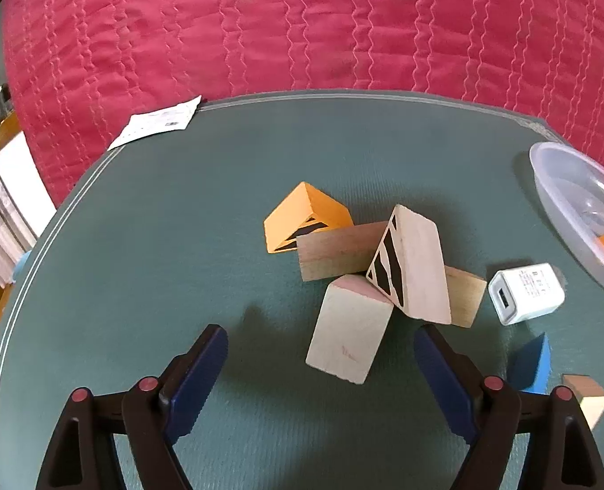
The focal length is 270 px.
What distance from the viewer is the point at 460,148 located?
9.58 inches

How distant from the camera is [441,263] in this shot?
0.12 metres

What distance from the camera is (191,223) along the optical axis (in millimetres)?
196

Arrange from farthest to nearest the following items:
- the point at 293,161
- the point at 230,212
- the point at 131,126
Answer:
the point at 131,126, the point at 293,161, the point at 230,212

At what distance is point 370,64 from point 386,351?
1.353 ft

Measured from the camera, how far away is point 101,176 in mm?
276

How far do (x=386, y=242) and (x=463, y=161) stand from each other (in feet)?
0.58

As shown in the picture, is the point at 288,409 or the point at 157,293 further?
the point at 157,293

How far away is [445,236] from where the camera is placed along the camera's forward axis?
0.17 m

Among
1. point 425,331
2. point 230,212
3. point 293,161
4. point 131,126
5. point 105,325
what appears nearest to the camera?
point 425,331

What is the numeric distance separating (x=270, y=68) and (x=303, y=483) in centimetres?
47.1

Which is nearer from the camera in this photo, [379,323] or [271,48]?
[379,323]

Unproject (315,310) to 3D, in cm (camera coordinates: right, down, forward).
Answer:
(0.7, 3.4, 14.1)

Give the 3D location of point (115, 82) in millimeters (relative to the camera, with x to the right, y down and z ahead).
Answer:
(-348, -297, 348)

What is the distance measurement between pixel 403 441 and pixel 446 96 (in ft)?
1.60

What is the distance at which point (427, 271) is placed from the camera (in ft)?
0.37

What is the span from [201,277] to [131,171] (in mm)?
204

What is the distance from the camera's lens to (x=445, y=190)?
197 mm

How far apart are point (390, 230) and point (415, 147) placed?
0.17m

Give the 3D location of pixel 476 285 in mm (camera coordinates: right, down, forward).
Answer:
(89, 20, 119)

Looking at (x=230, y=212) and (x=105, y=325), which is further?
(x=230, y=212)

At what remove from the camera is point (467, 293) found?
0.12m

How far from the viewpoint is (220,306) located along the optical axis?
0.482 feet
